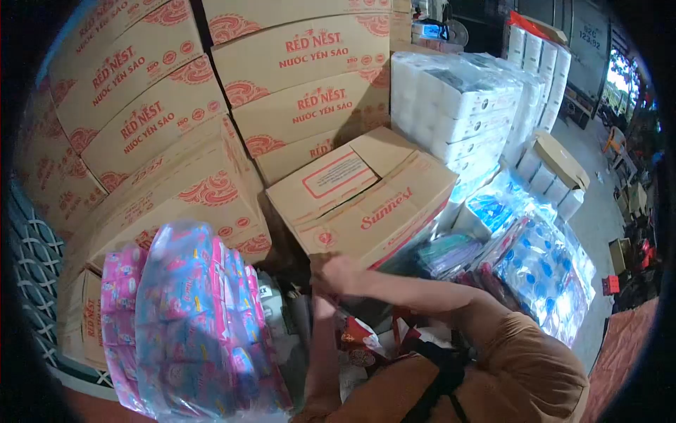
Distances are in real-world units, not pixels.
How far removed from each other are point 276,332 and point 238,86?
710 millimetres

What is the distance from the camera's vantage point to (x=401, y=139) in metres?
0.697

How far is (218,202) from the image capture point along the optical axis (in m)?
0.435

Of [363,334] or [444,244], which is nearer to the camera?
[363,334]

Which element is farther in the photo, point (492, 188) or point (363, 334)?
point (492, 188)

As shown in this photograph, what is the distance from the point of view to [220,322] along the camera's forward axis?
28.6 cm

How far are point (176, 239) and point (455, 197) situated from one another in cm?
92.5

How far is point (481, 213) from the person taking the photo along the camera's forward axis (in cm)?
72.5

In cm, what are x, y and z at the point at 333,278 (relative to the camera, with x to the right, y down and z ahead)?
(-1.4, 12.3, 37.7)

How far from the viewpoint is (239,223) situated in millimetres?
519

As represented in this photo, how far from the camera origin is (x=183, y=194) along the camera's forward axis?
0.374m

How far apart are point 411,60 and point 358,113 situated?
0.977 ft

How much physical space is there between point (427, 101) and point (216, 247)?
69.6 cm

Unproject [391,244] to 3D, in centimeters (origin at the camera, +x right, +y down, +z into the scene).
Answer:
(12.4, 8.6, 52.2)

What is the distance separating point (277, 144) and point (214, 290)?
0.574m

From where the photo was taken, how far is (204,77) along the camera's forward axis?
441mm

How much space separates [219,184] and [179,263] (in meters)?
0.188

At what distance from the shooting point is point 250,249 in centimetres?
56.7

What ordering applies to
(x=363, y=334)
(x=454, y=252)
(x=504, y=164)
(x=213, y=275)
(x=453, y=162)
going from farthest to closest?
(x=504, y=164) → (x=454, y=252) → (x=453, y=162) → (x=363, y=334) → (x=213, y=275)

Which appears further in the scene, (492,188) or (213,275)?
(492,188)

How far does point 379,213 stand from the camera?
21.89 inches

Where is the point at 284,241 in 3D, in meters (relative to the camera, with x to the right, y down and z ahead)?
(-0.217, 0.123, 0.811)

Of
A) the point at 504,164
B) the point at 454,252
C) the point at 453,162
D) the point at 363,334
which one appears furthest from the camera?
the point at 504,164
